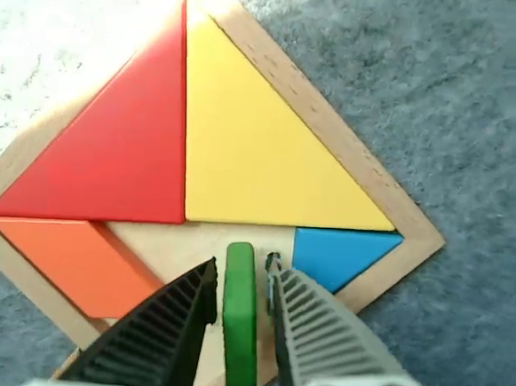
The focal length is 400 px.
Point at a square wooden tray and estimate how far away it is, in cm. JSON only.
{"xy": [414, 240], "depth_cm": 13.0}
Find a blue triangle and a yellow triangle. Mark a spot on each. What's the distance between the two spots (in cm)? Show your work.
Blue triangle: at (343, 253), depth: about 13.2 cm
Yellow triangle: at (258, 150), depth: about 12.7 cm
Offset in the image plane: about 4.3 cm
Depth offset = 13.2 - 12.7 = 0.5 cm
Straight-line distance = sqrt(offset in the image plane^2 + depth offset^2) = sqrt(4.3^2 + 0.5^2) = 4.3 cm
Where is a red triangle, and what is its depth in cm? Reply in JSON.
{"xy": [116, 150], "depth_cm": 13.0}
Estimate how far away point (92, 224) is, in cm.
13.7
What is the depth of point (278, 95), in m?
0.12
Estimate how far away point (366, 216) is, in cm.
12.9
